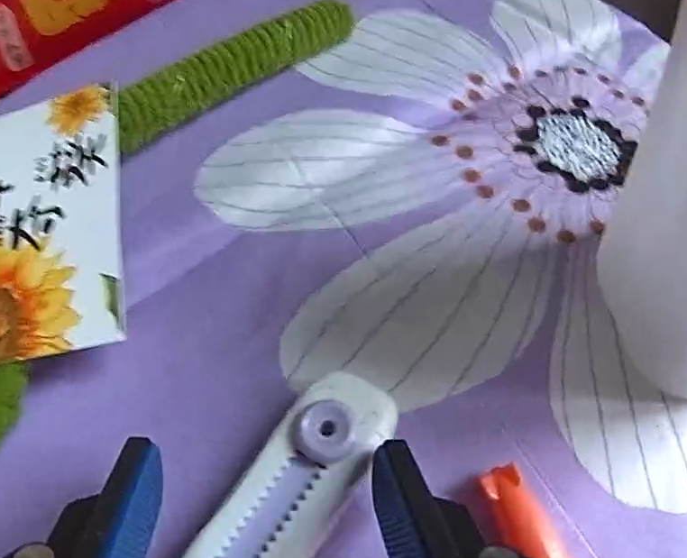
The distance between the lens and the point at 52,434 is 144mm.
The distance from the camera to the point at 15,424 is 145mm.
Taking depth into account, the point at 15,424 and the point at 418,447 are 121mm apart.
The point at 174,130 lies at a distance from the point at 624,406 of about 189mm.
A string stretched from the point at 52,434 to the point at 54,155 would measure 96mm.
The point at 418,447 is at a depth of 138mm.
